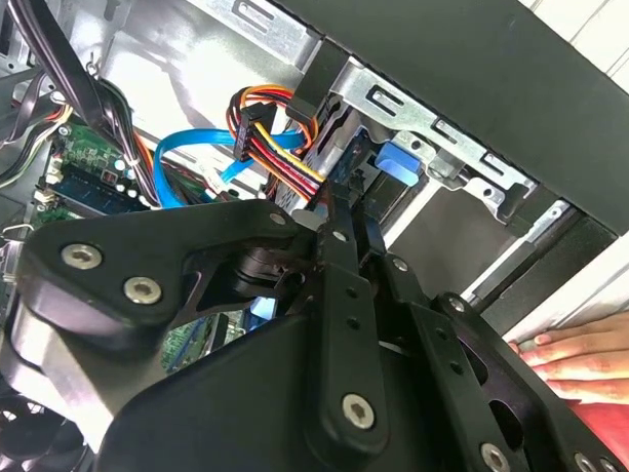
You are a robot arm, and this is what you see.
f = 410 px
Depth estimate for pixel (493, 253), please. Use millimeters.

172

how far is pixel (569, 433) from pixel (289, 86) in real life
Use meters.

0.261

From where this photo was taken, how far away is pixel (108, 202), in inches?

11.8

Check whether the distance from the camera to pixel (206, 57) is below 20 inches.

yes

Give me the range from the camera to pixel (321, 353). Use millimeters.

73

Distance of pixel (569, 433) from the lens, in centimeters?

8.6

